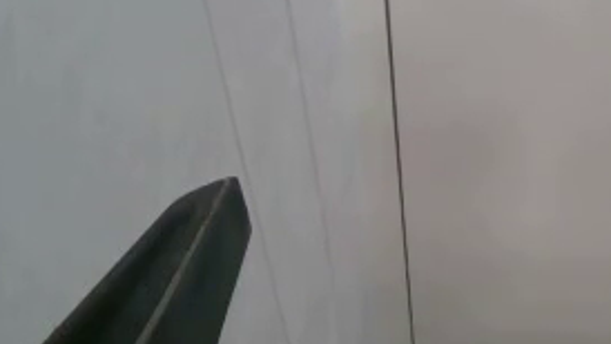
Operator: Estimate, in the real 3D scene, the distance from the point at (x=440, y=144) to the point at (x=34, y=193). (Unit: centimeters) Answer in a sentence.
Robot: The segment joining the point at (x=440, y=144) and the point at (x=34, y=193) has a length of 40 cm.
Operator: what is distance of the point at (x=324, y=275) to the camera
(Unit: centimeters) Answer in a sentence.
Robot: The z-distance from the camera to the point at (x=324, y=275) is 49 cm.
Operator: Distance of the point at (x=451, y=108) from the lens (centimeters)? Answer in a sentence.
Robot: The camera is separated from the point at (x=451, y=108) by 55 cm.
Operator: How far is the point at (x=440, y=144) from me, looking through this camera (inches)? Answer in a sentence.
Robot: The estimated depth of the point at (x=440, y=144) from the camera is 22 in.
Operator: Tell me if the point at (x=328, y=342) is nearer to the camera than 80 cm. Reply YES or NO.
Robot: YES
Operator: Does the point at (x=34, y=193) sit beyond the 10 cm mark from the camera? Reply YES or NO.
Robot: YES
